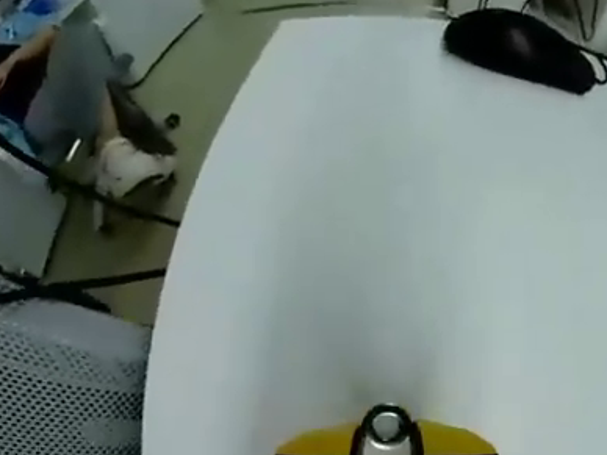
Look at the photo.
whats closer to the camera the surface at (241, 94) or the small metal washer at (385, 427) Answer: Looks like the small metal washer at (385, 427).
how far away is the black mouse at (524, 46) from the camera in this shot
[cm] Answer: 16.3 cm from the camera.
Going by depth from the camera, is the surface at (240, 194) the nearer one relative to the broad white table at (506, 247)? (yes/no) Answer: No
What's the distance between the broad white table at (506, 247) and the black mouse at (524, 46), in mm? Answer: Around 150 mm.
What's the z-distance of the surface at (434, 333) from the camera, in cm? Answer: The depth is 12.4 cm.
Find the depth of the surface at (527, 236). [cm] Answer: The camera is 13.1 cm from the surface at (527, 236).
